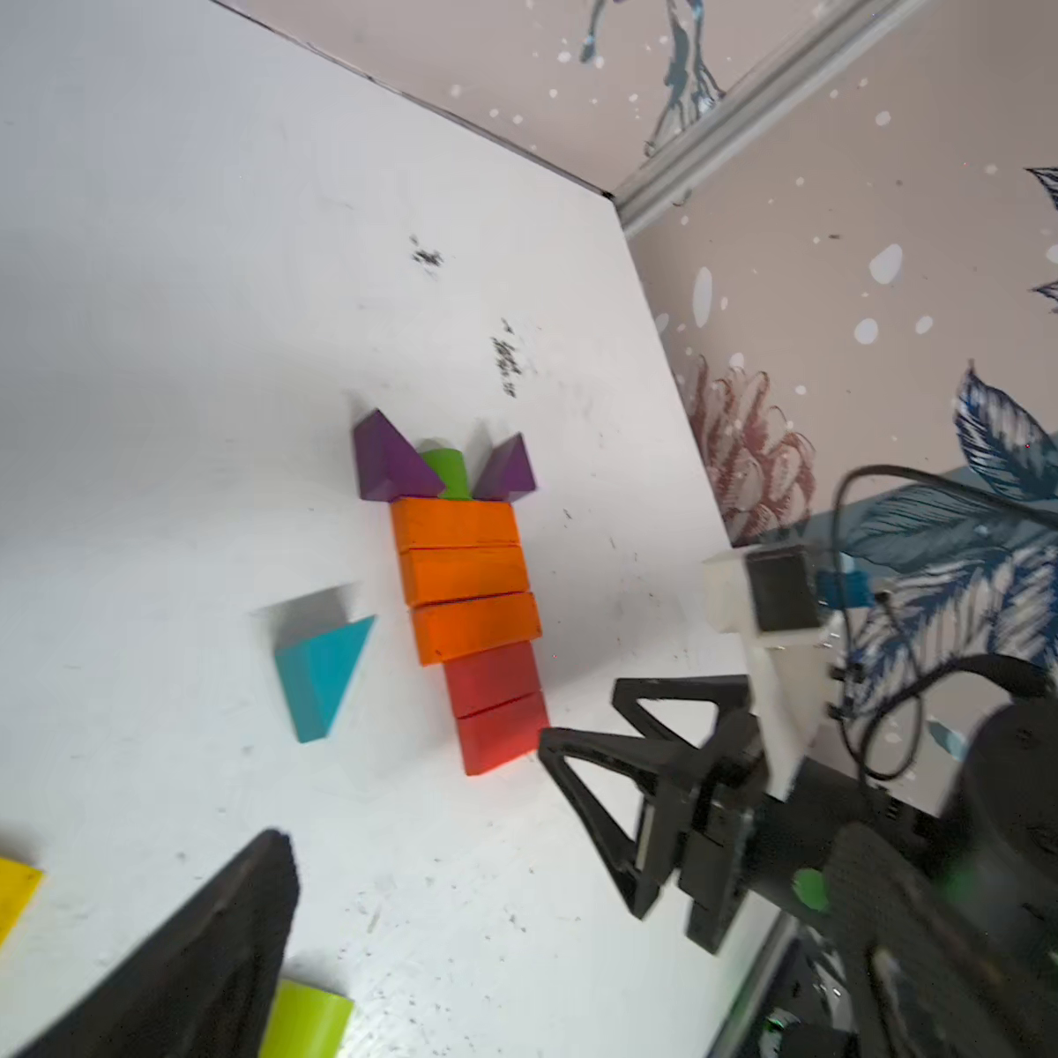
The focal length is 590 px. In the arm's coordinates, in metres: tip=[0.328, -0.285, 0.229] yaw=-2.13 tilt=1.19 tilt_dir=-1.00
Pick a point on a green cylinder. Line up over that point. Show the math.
Green cylinder: at (309, 1016)
Where the gripper would land: (145, 874)
Gap right in the image ~ 0.067 m
Gap up in the image ~ -0.044 m
Image right, in the arm's axes = (cos(yaw), sin(yaw)) = (cos(-2.13), sin(-2.13)) = (-0.531, -0.848)
Image up, in the arm's axes = (-sin(yaw), cos(yaw)) = (0.848, -0.531)
Move = gap right * image right + gap up * image up = 0.067 * (-0.531, -0.848) + (-0.044) * (0.848, -0.531) = (-0.073, -0.033) m
New position = tip + move = (0.328, -0.285) + (-0.073, -0.033) = (0.255, -0.318) m
Distance to move = sqrt((-0.073)**2 + (-0.033)**2) = 0.080 m
Already lined up (within 0.02 m)? 0.080 >= 0.02, so no
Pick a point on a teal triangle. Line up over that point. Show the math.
Teal triangle: at (320, 663)
Where the gripper would land: (145, 874)
Gap right in the image ~ 0.036 m
Gap up in the image ~ 0.077 m
Image right, in the arm's axes = (cos(yaw), sin(yaw)) = (cos(-2.13), sin(-2.13)) = (-0.531, -0.848)
Image up, in the arm's axes = (-sin(yaw), cos(yaw)) = (0.848, -0.531)
Move = gap right * image right + gap up * image up = 0.036 * (-0.531, -0.848) + 0.077 * (0.848, -0.531) = (0.046, -0.071) m
New position = tip + move = (0.328, -0.285) + (0.046, -0.071) = (0.374, -0.356) m
Distance to move = sqrt(0.046**2 + (-0.071)**2) = 0.085 m
Already lined up (within 0.02 m)? 0.085 >= 0.02, so no
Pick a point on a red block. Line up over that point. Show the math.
Red block: at (502, 733)
Where the gripper would land: (145, 874)
Gap right in the image ~ 0.157 m
Gap up in the image ~ 0.069 m
Image right, in the arm's axes = (cos(yaw), sin(yaw)) = (cos(-2.13), sin(-2.13)) = (-0.531, -0.848)
Image up, in the arm's axes = (-sin(yaw), cos(yaw)) = (0.848, -0.531)
Move = gap right * image right + gap up * image up = 0.157 * (-0.531, -0.848) + 0.069 * (0.848, -0.531) = (-0.025, -0.170) m
New position = tip + move = (0.328, -0.285) + (-0.025, -0.170) = (0.303, -0.455) m
Distance to move = sqrt((-0.025)**2 + (-0.170)**2) = 0.172 m
Already lined up (within 0.02 m)? 0.172 >= 0.02, so no
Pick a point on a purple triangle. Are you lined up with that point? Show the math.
Purple triangle: at (397, 475)
Where the gripper would land: (145, 874)
Gap right in the image ~ 0.057 m
Gap up in the image ~ 0.180 m
Image right, in the arm's axes = (cos(yaw), sin(yaw)) = (cos(-2.13), sin(-2.13)) = (-0.531, -0.848)
Image up, in the arm's axes = (-sin(yaw), cos(yaw)) = (0.848, -0.531)
Move = gap right * image right + gap up * image up = 0.057 * (-0.531, -0.848) + 0.180 * (0.848, -0.531) = (0.122, -0.144) m
New position = tip + move = (0.328, -0.285) + (0.122, -0.144) = (0.450, -0.429) m
Distance to move = sqrt(0.122**2 + (-0.144)**2) = 0.189 m
Lined up (within 0.02 m)? 0.189 >= 0.02, so no
